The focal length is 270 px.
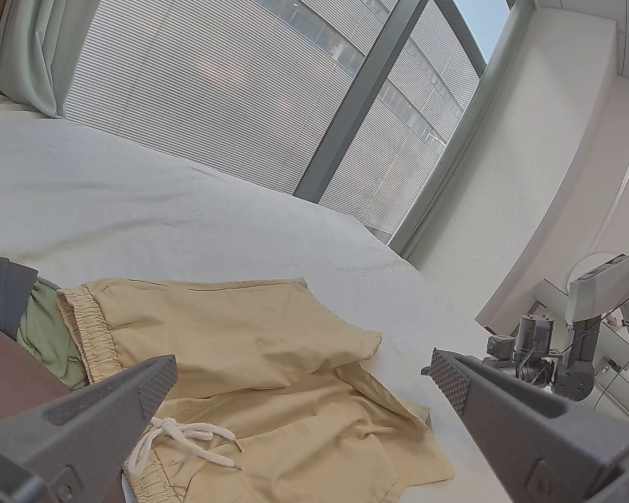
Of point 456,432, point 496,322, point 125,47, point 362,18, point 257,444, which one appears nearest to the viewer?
point 257,444

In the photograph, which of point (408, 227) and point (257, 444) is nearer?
point (257, 444)

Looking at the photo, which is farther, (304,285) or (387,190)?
(387,190)

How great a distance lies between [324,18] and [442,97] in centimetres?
112.1

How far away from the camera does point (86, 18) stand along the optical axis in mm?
499

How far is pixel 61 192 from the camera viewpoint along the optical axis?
14.93 inches

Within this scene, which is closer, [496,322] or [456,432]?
[456,432]

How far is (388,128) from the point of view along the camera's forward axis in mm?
1616

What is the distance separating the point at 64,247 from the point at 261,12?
1204 mm

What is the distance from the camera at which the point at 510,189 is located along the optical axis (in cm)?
175.7

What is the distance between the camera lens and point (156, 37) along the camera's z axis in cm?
74.8

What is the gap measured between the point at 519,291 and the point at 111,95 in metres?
3.10

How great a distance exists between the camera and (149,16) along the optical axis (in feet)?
2.24

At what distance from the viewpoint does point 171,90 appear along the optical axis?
912mm

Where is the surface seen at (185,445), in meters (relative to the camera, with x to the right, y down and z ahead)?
(-0.105, 0.166, 0.190)

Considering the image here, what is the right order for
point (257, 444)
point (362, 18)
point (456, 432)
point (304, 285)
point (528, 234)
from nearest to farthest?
point (257, 444), point (456, 432), point (304, 285), point (362, 18), point (528, 234)

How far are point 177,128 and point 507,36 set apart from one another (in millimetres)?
2598

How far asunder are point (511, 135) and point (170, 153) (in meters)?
2.31

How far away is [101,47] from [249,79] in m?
0.64

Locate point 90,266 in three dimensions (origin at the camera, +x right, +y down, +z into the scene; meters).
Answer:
(-0.311, 0.028, 0.311)

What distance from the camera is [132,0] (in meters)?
0.61

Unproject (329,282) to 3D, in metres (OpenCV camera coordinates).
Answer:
(0.039, 0.080, 0.718)

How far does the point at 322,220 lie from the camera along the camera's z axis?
128.8 cm
